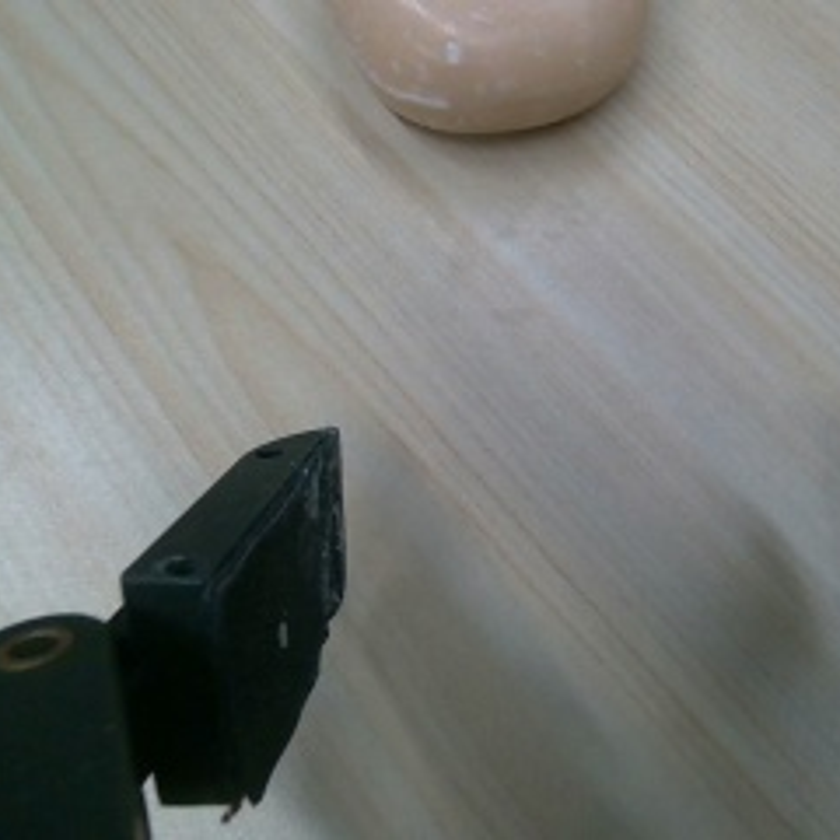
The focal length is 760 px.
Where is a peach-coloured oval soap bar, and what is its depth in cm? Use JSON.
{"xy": [481, 64], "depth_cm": 12.3}
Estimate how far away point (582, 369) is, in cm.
12.5
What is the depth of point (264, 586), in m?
0.071
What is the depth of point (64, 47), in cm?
13.9
